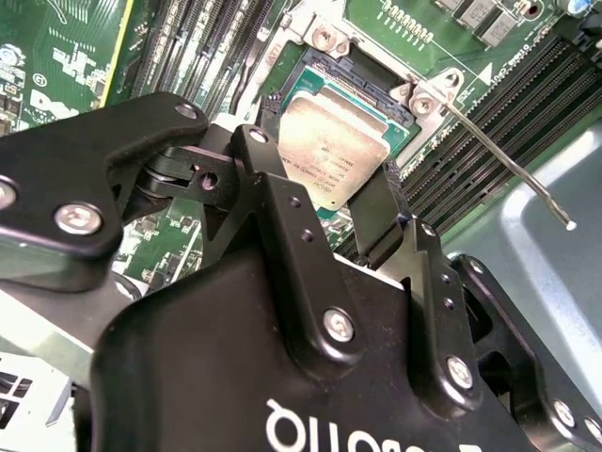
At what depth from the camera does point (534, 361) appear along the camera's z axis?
0.10m

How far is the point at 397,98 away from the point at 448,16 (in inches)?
1.25

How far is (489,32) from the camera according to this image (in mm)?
126

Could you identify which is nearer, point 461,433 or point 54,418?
point 461,433

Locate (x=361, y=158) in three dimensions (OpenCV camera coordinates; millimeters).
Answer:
(25, -26, 148)

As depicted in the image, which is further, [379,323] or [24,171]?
[379,323]

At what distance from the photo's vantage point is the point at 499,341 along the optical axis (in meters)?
0.10

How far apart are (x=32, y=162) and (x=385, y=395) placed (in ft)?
0.25

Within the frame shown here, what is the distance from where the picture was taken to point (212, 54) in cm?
13.8

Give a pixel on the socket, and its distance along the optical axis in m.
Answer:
[328,68], 0.137 m

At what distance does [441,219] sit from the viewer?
7.34 inches

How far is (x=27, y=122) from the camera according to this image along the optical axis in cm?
16.1

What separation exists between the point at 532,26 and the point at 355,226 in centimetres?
9.5

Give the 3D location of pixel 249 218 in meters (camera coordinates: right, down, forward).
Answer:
(-0.013, -0.001, 0.096)

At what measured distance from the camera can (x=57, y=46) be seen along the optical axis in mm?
140

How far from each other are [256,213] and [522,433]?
3.09 inches

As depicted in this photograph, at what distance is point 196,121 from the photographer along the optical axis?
10.6 cm

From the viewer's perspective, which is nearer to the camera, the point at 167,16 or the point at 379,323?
the point at 379,323
